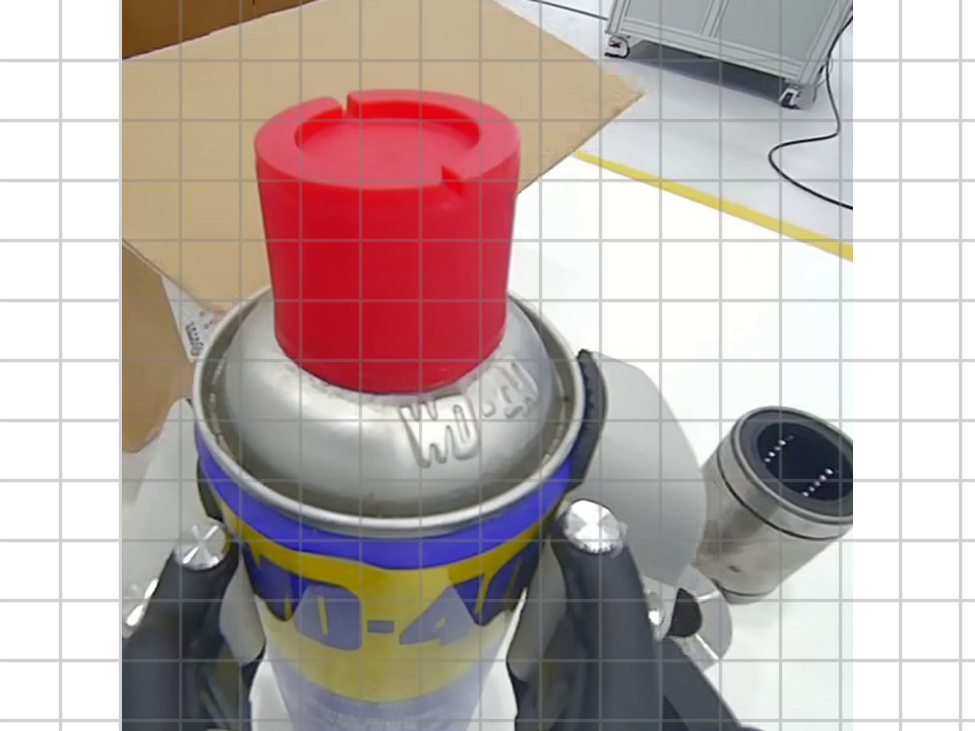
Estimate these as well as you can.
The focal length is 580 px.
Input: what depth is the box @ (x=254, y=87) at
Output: It's about 182 millimeters away.
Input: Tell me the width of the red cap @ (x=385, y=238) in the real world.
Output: 30 millimeters
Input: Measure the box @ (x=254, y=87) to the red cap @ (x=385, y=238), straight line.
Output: It comes to 151 millimeters.
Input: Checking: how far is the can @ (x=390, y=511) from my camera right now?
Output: Around 77 millimeters.
